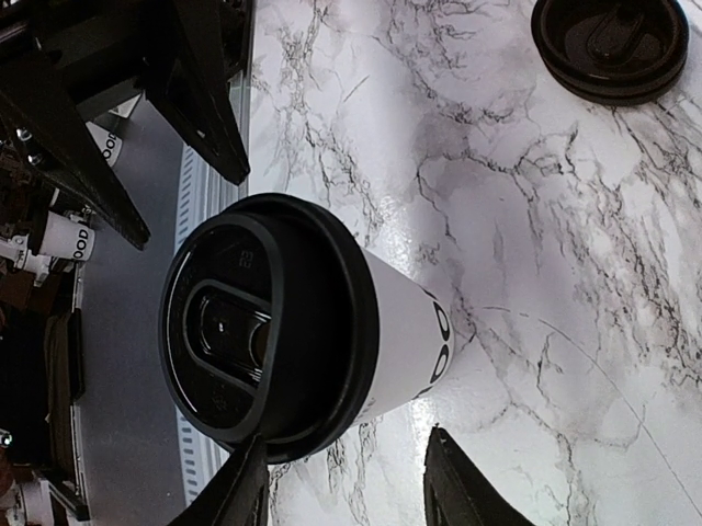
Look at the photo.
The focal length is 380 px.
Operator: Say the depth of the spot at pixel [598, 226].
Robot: 157 mm
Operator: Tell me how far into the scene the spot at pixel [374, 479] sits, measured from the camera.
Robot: 196 mm
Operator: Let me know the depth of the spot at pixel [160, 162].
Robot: 466 mm
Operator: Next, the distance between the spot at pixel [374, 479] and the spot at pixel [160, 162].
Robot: 461 mm
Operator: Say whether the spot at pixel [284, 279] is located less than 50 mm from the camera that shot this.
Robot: no
